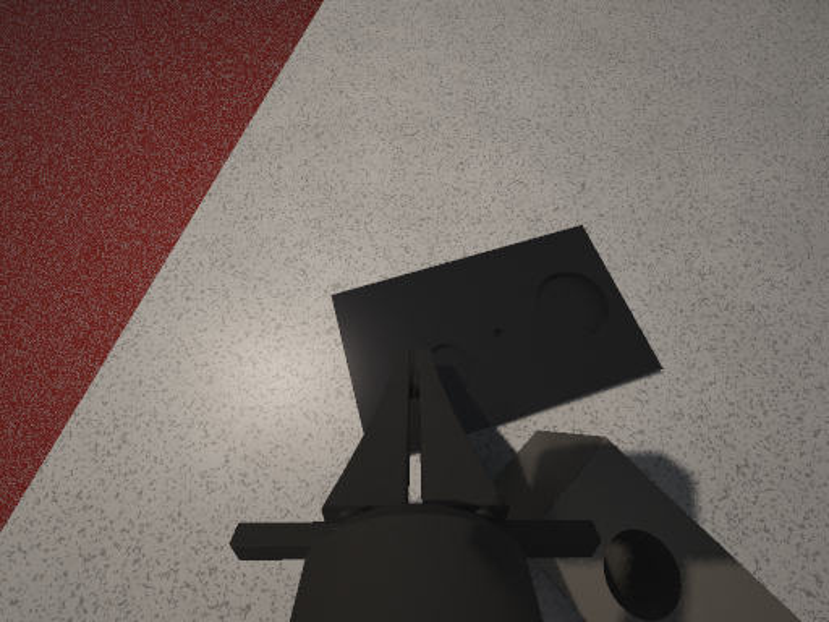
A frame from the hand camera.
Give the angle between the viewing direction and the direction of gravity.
19 degrees.
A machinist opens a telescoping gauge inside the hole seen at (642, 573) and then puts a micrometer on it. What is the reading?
2.4 cm.
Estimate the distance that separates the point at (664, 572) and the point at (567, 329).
11.8 cm.
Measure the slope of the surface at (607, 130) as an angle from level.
0 degrees.
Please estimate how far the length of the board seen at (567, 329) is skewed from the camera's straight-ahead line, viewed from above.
74 degrees.
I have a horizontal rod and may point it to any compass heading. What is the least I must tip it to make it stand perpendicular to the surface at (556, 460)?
0 degrees.
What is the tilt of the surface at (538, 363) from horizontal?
0 degrees.
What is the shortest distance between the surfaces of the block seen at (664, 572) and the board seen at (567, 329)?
1.0 cm.
